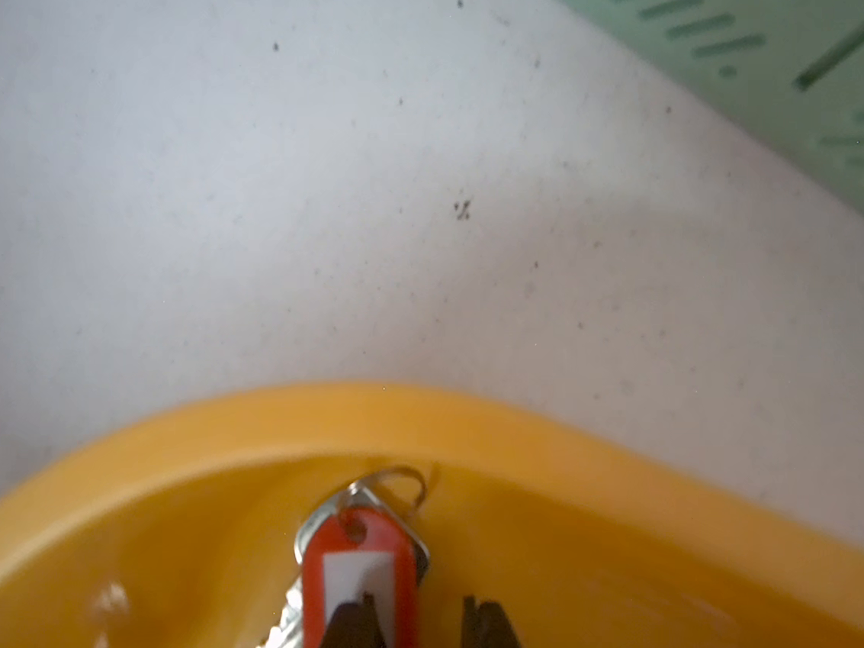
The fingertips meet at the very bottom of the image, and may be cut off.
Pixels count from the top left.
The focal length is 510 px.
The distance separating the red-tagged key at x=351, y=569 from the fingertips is 2.0 cm.
